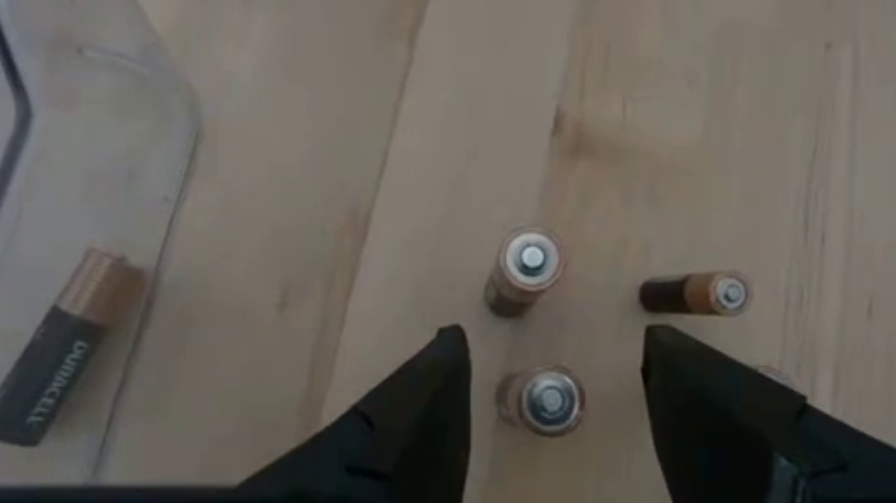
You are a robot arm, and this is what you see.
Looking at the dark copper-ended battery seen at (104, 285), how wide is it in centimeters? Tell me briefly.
To grasp the dark copper-ended battery seen at (104, 285), the gripper must open about 1.4 centimetres.
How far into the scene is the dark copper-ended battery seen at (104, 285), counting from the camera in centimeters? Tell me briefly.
From the lens, the dark copper-ended battery seen at (104, 285) is about 15.5 centimetres away.
